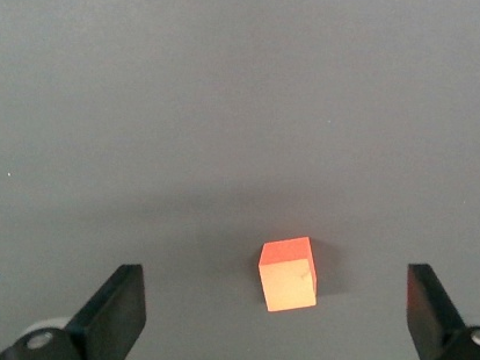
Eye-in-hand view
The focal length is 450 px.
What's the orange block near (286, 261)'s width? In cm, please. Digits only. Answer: 6.4
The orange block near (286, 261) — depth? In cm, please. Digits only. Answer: 53.5
